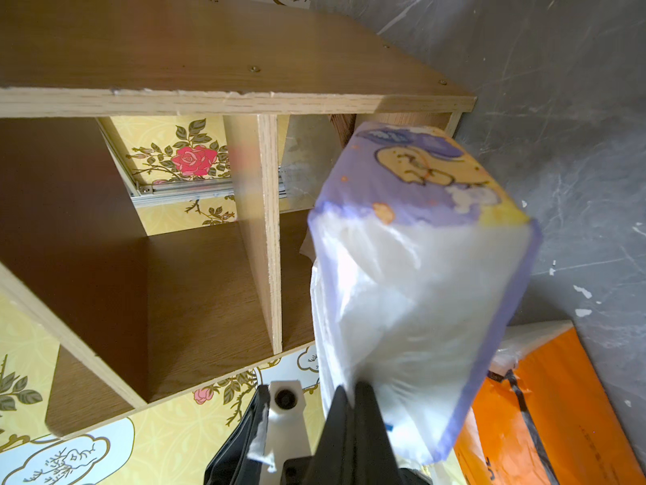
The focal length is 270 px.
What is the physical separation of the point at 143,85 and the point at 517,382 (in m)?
0.245

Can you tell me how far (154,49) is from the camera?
17.0cm

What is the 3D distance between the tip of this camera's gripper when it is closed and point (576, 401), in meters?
0.159

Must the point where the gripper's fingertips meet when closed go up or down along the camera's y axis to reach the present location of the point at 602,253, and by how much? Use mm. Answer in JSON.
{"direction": "up", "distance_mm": 45}

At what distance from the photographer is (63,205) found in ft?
0.794

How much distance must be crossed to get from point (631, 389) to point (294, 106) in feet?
0.848

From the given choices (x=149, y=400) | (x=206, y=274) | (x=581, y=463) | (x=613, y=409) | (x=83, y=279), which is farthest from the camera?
(x=206, y=274)

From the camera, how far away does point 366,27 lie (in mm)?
327

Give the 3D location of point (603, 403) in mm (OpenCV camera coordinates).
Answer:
(178, 95, 154)

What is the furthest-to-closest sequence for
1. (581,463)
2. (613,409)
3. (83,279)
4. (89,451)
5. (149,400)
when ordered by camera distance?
(89,451) > (149,400) > (83,279) > (613,409) > (581,463)

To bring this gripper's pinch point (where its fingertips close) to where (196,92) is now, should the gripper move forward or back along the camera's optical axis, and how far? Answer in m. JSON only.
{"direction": "forward", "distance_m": 0.046}

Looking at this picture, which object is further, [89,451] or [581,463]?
[89,451]

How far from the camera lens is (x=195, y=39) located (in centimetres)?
19.4

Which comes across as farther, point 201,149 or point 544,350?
point 201,149

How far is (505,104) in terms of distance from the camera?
0.627ft

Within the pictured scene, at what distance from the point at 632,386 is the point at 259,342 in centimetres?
36.0

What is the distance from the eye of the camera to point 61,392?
32.6 centimetres

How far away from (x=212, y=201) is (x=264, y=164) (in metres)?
0.749

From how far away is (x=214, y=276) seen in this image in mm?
442

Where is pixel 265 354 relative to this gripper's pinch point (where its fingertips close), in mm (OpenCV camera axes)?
(-84, 87, 275)

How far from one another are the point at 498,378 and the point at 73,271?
1.035ft

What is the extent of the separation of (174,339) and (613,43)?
47.4cm

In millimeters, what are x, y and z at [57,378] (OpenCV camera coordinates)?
(-294, 141, 335)

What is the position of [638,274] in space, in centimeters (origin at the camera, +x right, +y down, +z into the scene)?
(17.9, 1.7, 13.7)

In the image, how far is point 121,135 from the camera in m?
0.646

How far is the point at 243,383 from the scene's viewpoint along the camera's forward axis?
73.7 cm

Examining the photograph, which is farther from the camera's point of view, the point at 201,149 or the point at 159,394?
the point at 201,149
